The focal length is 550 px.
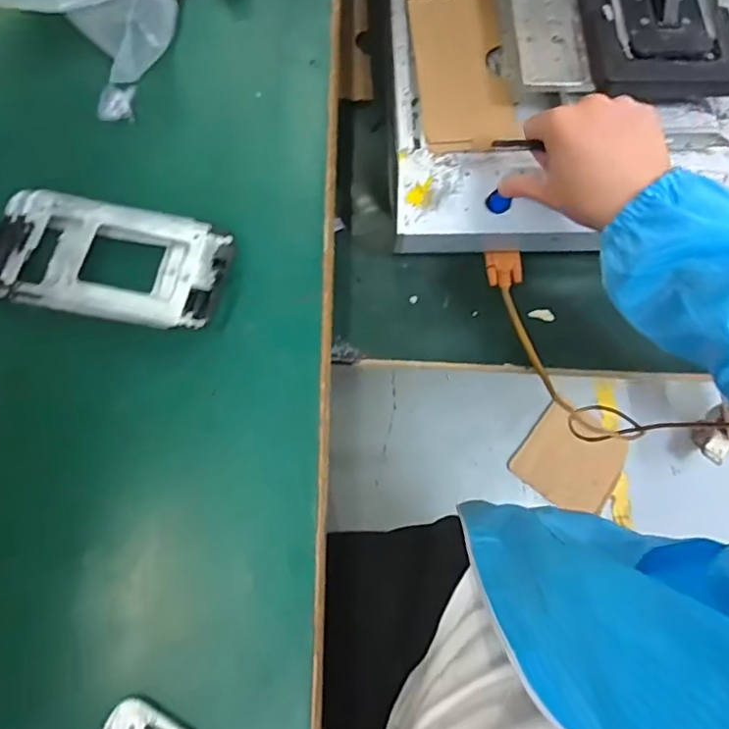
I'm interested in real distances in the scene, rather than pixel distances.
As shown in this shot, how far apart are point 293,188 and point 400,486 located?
814 mm

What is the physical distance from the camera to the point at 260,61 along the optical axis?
435 millimetres

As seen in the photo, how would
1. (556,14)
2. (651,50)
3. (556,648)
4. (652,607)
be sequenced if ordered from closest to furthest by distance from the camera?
(652,607)
(556,648)
(651,50)
(556,14)

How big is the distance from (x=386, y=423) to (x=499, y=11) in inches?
30.91

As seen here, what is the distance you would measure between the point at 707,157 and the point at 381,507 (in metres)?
0.84

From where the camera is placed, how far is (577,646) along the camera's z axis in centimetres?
33.2

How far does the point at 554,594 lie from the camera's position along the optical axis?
1.273 ft

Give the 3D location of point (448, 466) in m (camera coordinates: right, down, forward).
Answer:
(0.171, 0.200, 1.136)

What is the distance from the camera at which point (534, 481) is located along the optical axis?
1.12 m

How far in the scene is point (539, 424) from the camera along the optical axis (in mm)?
1118

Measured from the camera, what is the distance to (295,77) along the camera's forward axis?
0.43 m

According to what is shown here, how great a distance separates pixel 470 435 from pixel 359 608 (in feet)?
2.11

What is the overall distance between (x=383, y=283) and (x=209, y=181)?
202 millimetres

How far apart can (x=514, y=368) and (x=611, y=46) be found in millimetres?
286

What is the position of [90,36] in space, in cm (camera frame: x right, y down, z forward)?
(-22.7, -27.2, 42.3)

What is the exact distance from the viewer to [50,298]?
372 millimetres

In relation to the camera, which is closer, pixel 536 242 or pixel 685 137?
pixel 685 137

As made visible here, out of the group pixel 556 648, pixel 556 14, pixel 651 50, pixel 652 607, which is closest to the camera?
pixel 652 607

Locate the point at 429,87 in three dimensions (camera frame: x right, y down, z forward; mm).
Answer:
(57, -246, 459)

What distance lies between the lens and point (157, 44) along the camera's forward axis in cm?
40.6

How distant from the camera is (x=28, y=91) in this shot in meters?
0.42

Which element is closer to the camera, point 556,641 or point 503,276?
point 556,641

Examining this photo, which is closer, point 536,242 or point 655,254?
point 655,254
